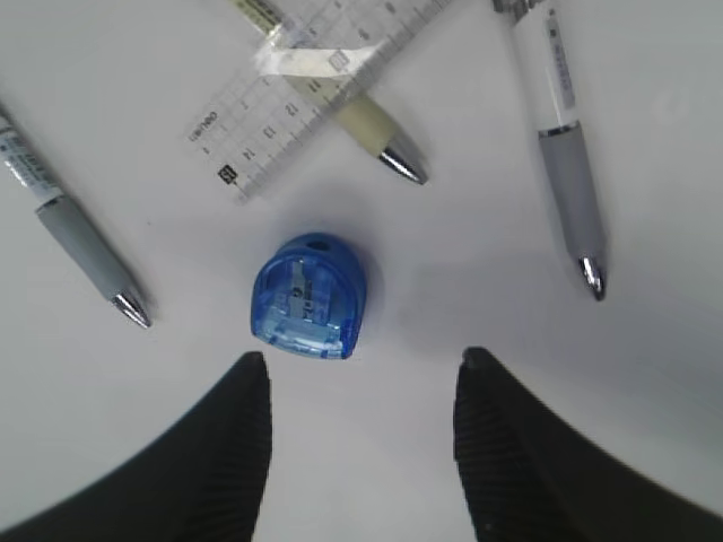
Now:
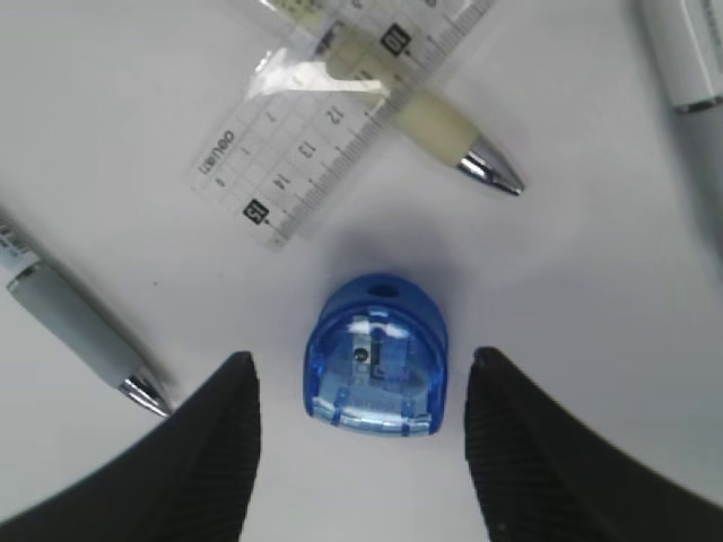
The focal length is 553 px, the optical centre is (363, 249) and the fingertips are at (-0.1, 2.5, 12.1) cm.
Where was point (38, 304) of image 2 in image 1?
[58, 228]
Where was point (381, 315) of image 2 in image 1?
[314, 263]
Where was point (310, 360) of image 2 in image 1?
[257, 293]
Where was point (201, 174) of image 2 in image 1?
[190, 141]
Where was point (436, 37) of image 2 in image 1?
[368, 62]
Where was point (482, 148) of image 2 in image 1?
[396, 145]
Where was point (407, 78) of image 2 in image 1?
[345, 89]
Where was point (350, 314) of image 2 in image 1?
[290, 260]
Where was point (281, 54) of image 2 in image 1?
[256, 60]
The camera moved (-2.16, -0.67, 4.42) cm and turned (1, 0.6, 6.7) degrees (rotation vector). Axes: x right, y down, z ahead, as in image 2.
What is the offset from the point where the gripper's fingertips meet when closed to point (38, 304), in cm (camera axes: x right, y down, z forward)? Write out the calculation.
In image 1: (58, 228)
Lens distortion: small
With the camera's turn undone = (58, 228) rotated by (-1, -0.6, -6.7) degrees = (51, 274)
Parallax in y = 274 - 304 = -30 px
Pixels from centre = 274 - 249 = 25 px
Depth = (focal length * move down - pixels from centre * move ahead) / parallax = (553 * (-0.67) - 25 * 4.42) / (-30) = (-370.51 - 110.5) / (-30) = -481.01 / (-30) = 16.0 cm
Right of the camera = (x - centre x) * depth / focal length = (38 - 363) * 16.0 / 553 = -9.4 cm
Down from the camera = (y - centre y) * depth / focal length = (304 - 249) * 16.0 / 553 = 1.6 cm
From the fingertips = (right, down, depth) - fingertips = (-9.4, 1.6, 16.0) - (-0.1, 2.5, 12.1) = (-9.3, -0.9, 3.9) cm
Would closing now pinch that exact spot? no
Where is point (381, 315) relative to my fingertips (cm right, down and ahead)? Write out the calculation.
In image 1: (314, 263)
Lens distortion: small
With the camera's turn undone = (314, 263) rotated by (-1, -0.6, -6.7) degrees = (311, 279)
Parallax in x = 311 - 381 = -70 px
Pixels from centre = 311 - 363 = -52 px
Depth = (focal length * move right - pixels from centre * move ahead) / parallax = (553 * (-2.16) - (-52) * 4.42) / (-70) = (-1194.48 - (-229.84)) / (-70) = -964.64 / (-70) = 13.8 cm
Right of the camera = (x - centre x) * depth / focal length = (381 - 363) * 13.8 / 553 = 0.4 cm
Down from the camera = (y - centre y) * depth / focal length = (315 - 249) * 13.8 / 553 = 1.6 cm
From the fingertips = (right, down, depth) - fingertips = (0.4, 1.6, 13.8) - (-0.1, 2.5, 12.1) = (0.5, -0.9, 1.7) cm
Would closing now pinch that exact spot? no
